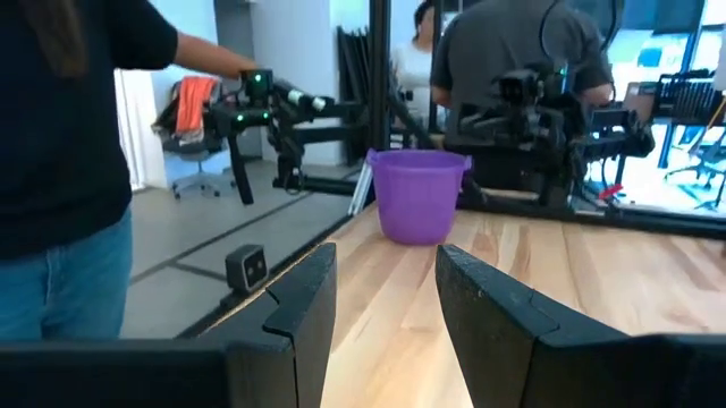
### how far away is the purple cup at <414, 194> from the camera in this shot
Approximately 0.545 m.

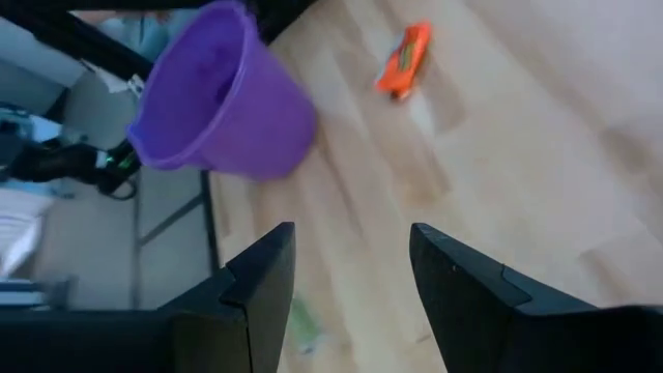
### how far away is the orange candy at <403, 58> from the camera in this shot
Approximately 0.319 m.

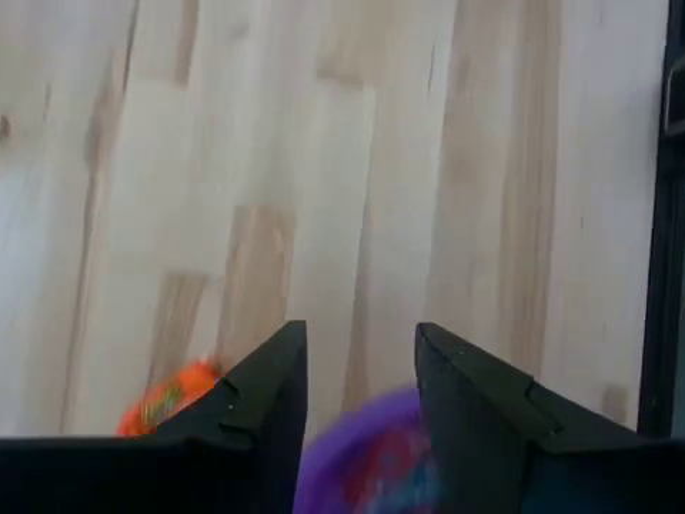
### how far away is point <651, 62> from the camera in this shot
Approximately 0.316 m.

